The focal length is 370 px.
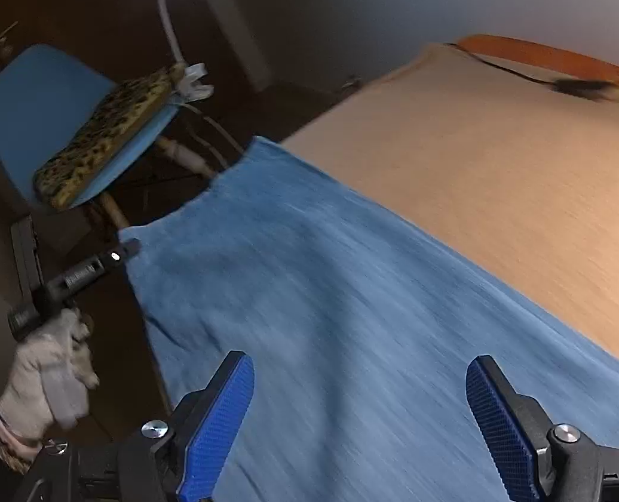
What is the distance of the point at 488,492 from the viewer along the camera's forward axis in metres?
0.146

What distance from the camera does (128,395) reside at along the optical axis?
0.935 m

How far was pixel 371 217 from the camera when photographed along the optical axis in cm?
30.2

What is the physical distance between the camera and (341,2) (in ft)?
2.428

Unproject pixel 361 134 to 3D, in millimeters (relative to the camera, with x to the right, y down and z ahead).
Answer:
(58, -135, 407)

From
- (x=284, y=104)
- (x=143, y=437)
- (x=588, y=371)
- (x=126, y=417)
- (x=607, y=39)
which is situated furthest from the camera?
(x=284, y=104)

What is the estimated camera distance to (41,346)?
23.8 cm

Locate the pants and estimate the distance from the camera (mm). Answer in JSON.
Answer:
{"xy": [383, 353], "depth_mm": 226}

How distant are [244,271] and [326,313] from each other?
102 millimetres

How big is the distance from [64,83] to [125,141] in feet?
1.709

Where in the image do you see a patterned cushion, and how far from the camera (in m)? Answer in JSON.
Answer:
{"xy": [108, 138], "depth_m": 0.606}

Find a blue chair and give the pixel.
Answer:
(36,102)

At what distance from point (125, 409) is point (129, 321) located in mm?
309

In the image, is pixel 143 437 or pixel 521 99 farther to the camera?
pixel 521 99

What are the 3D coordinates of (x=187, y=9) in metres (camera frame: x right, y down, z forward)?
(-0.585, -1.091, 1.347)

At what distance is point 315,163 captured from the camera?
41.1cm

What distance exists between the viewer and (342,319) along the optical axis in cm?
25.5

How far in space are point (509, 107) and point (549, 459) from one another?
0.378m

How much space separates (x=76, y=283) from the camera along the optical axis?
0.282 meters

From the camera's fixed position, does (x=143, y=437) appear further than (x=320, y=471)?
No
